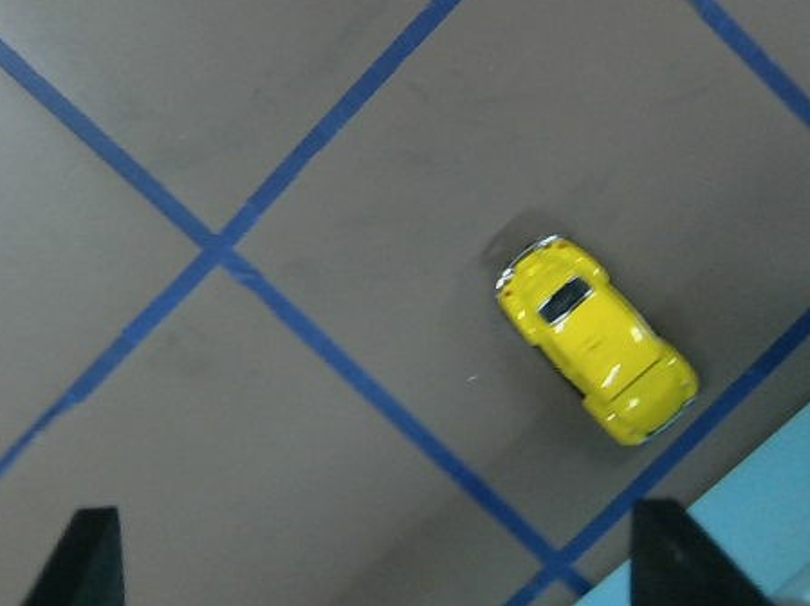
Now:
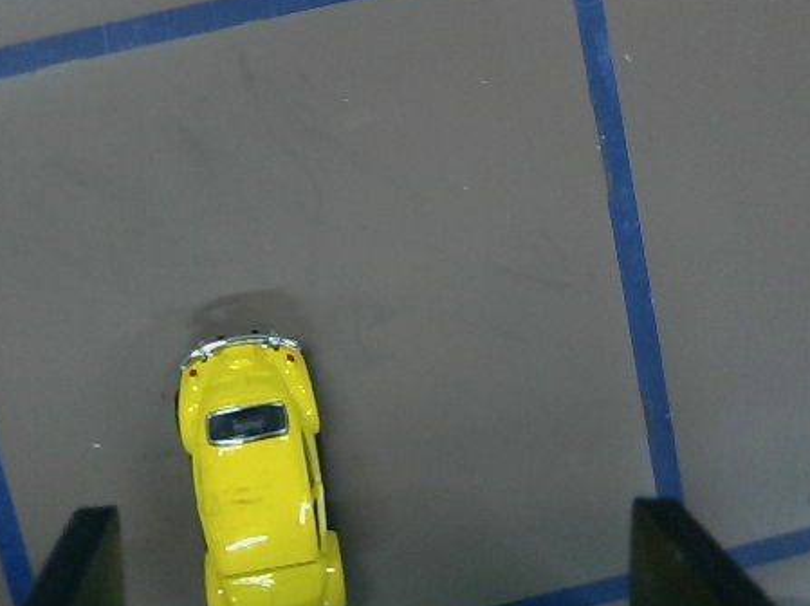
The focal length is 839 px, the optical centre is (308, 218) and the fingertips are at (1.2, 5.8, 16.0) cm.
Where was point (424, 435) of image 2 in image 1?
[676, 240]
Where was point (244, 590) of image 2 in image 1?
[628, 402]
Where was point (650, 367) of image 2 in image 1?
[799, 103]
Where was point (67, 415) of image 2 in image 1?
[443, 370]
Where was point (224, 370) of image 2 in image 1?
[527, 279]
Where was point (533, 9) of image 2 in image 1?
out of view
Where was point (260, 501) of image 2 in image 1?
[605, 339]
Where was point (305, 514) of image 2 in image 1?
[637, 333]
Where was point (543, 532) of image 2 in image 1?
[796, 253]
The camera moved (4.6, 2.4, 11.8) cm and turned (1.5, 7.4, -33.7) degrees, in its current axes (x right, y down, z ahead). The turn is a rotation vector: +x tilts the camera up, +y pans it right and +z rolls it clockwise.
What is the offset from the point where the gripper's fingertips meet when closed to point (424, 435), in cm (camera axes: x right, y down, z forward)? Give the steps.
In image 1: (676, 240)
Lens distortion: small
Without the rotation = (676, 240) rotated by (-1.5, -7.4, 33.7) degrees = (484, 422)
Shift in x = 484 - 424 = 60 px
Pixels from centre = 484 - 308 = 176 px
Depth = (focal length · move right - pixels from centre · move ahead) / shift = (839 · 4.6 - 176 · 11.8) / 60 = (3859.4 - 2076.8) / 60 = 1782.6 / 60 = 29.7 cm
Right of the camera = (x - centre x) · depth / focal length = (424 - 308) · 29.7 / 839 = 4.1 cm
Down from the camera = (y - centre y) · depth / focal length = (435 - 218) · 29.7 / 839 = 7.7 cm
From the fingertips = (right, down, depth) - fingertips = (4.1, 7.7, 29.7) - (1.2, 5.8, 16.0) = (2.9, 1.9, 13.7) cm
Between the fingers? no
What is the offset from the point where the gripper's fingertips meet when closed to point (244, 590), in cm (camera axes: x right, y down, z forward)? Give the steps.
In image 1: (628, 402)
Lens distortion: small
Without the rotation = (628, 402) rotated by (-1.5, -7.4, 33.7) degrees = (361, 532)
Shift in x = 361 - 244 = 117 px
Pixels from centre = 361 - 308 = 53 px
Depth = (focal length · move right - pixels from centre · move ahead) / shift = (839 · 4.6 - 53 · 11.8) / 117 = (3859.4 - 625.4) / 117 = 3234 / 117 = 27.6 cm
Right of the camera = (x - centre x) · depth / focal length = (244 - 308) · 27.6 / 839 = -2.1 cm
Down from the camera = (y - centre y) · depth / focal length = (590 - 218) · 27.6 / 839 = 12.2 cm
From the fingertips = (right, down, depth) - fingertips = (-2.1, 12.2, 27.6) - (1.2, 5.8, 16.0) = (-3.3, 6.4, 11.6) cm
Between the fingers? no
